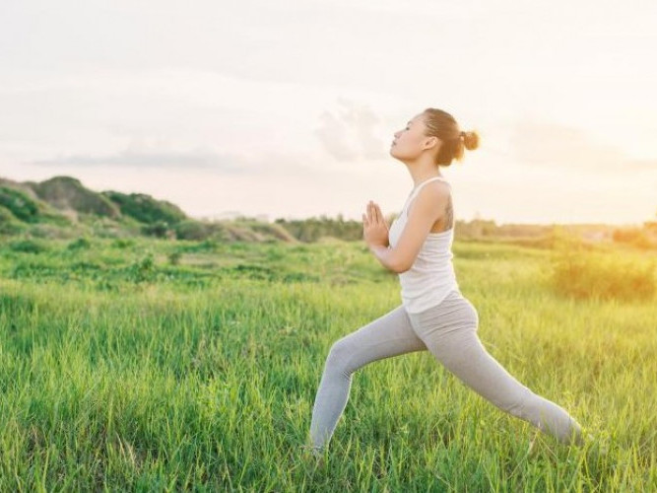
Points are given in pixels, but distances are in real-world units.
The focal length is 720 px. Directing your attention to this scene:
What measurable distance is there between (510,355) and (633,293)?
5.73 metres

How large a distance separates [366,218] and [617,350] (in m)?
4.45

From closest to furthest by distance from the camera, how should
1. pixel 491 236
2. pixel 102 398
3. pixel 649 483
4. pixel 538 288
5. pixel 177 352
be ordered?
1. pixel 649 483
2. pixel 102 398
3. pixel 177 352
4. pixel 538 288
5. pixel 491 236

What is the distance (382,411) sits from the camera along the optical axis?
4508mm

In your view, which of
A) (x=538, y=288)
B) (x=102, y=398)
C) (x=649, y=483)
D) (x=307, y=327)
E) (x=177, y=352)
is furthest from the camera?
(x=538, y=288)

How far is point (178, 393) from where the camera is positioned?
180 inches

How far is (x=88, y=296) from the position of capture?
28.9ft

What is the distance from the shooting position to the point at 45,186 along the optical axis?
3367 cm

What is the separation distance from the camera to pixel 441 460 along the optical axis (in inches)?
144

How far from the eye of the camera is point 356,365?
379 centimetres

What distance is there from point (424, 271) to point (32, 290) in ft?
21.5

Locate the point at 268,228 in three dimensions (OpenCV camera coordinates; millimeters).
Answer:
(-2344, -711, 28220)

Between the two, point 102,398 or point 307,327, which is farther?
point 307,327

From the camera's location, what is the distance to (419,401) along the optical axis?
468cm

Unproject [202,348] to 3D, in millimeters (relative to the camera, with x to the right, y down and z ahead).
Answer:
(-1108, 896, 6363)

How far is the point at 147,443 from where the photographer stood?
13.5 feet

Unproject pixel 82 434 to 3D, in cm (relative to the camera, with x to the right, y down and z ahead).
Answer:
(-138, 105, 405)

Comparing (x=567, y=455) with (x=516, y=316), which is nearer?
(x=567, y=455)

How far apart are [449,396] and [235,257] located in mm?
11809

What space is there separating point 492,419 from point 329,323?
3.15m

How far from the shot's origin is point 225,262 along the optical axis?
14.7 metres

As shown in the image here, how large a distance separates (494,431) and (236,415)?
1510mm

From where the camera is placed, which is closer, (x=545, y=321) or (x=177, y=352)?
(x=177, y=352)
